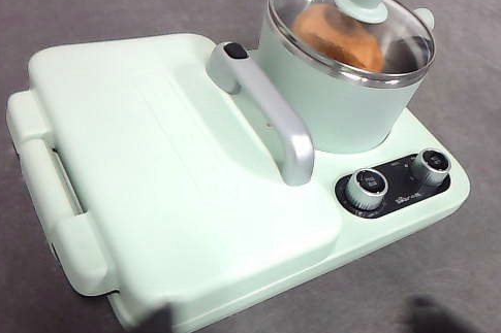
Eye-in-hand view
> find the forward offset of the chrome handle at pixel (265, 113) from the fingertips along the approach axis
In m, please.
0.246 meters
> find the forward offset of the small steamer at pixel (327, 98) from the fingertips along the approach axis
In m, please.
0.290 meters
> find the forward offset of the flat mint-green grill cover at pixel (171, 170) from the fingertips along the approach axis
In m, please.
0.218 meters
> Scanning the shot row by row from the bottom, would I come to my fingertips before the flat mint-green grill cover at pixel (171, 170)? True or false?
true
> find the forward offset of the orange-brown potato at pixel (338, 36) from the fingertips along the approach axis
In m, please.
0.335 meters
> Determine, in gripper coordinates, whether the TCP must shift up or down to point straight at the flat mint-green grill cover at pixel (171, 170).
down
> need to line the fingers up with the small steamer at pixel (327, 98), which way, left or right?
right
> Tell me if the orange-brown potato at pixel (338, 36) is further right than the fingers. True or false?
true
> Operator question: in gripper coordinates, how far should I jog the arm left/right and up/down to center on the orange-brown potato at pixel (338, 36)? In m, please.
0.038 meters to the right, then 0.062 meters up
